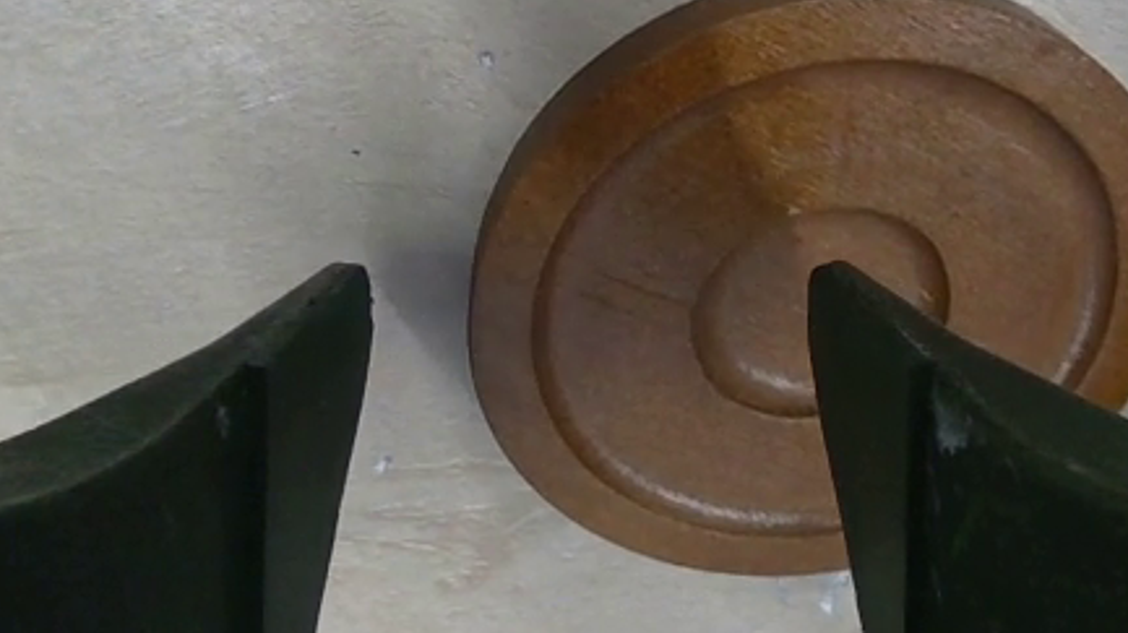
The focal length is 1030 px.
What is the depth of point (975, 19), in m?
0.13
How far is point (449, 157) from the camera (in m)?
0.15
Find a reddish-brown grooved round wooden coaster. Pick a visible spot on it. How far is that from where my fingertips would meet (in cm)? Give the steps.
Where the fingertips would meet: at (587, 281), depth ≈ 15.0 cm
Reddish-brown grooved round wooden coaster: at (887, 121), depth ≈ 14.3 cm
Ahead = object depth - fingertip depth = 14.3 - 15.0 = -0.7 cm
Right of the fingertips ≈ 4.2 cm
Down from the fingertips ≈ -2.3 cm
Straight-line distance = √(ahead² + right² + down²) = √((-0.7)² + 4.2² + (-2.3)²) = 4.8 cm
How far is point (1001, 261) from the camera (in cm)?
15.6
